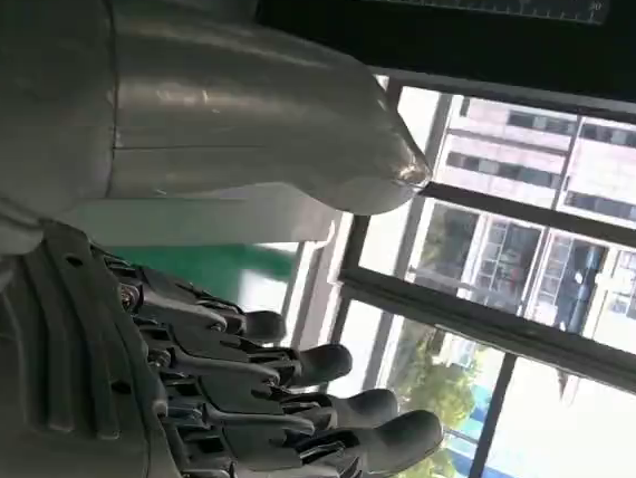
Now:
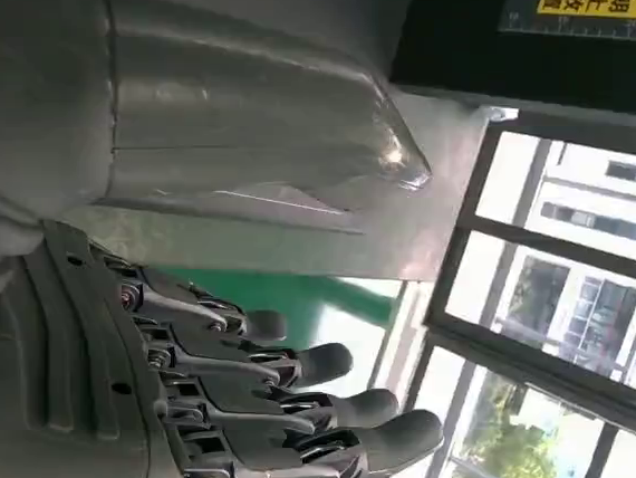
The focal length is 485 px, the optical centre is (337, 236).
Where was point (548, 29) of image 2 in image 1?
out of view
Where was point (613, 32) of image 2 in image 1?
[444, 2]
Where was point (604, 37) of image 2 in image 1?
[437, 6]
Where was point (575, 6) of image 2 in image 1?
out of view
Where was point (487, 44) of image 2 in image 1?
[337, 13]
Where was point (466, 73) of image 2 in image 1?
[321, 42]
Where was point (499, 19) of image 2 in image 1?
out of view
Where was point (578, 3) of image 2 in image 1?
out of view
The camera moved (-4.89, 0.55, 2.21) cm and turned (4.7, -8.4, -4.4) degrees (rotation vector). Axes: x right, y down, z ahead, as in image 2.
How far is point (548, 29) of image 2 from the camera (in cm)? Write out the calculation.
Same point in image 1: out of view, so can't triangulate
Depth by eye ~ 37.1 cm
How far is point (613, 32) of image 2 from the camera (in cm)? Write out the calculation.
Same point in image 1: (444, 2)
Lens distortion: small
Without the rotation = (444, 2) rotated by (-4.7, 8.4, 4.4) degrees = (533, 51)
Shift in x = 533 - 613 = -80 px
Pixels from centre = 533 - 337 = 196 px
Depth = (focal length * move right - pixels from centre * move ahead) / shift = (485 * (-4.89) - 196 * 2.21) / (-80) = (-2371.65 - 433.16) / (-80) = -2804.81 / (-80) = 35.1 cm
